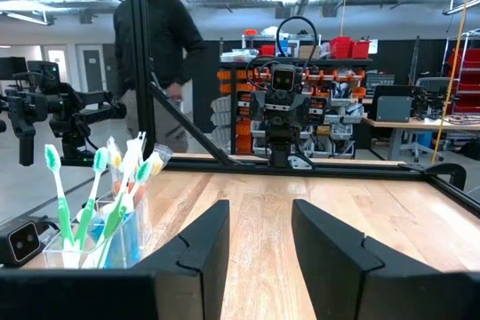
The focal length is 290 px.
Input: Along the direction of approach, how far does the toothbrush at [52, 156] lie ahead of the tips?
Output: 22.2cm.
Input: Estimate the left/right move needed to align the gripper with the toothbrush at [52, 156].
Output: Left 22.4cm.
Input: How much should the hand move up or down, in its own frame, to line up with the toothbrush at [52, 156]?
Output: Down 5.7cm.
